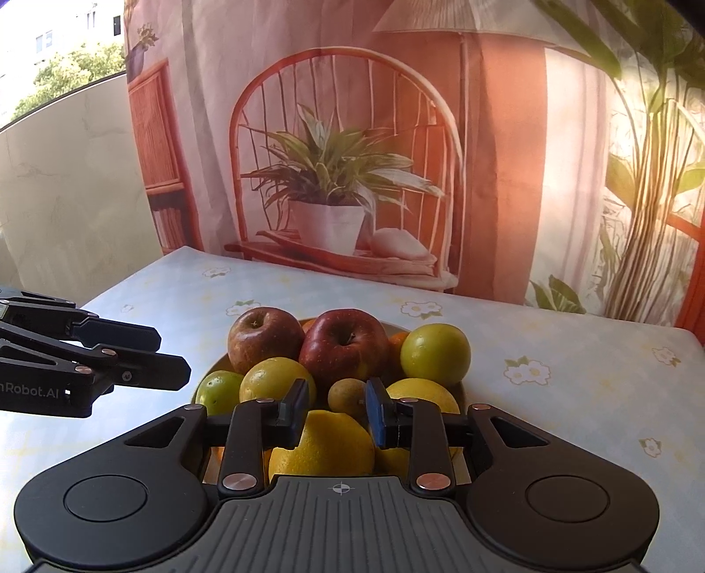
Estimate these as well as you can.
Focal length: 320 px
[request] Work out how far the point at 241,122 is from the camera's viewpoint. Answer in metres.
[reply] 0.487 m
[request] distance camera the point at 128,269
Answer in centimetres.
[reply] 91.2 cm
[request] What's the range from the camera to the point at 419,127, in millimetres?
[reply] 379 mm
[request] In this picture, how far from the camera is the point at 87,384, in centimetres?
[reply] 9.1 cm
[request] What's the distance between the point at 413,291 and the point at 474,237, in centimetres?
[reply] 13.8 cm
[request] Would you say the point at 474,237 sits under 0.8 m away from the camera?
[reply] yes
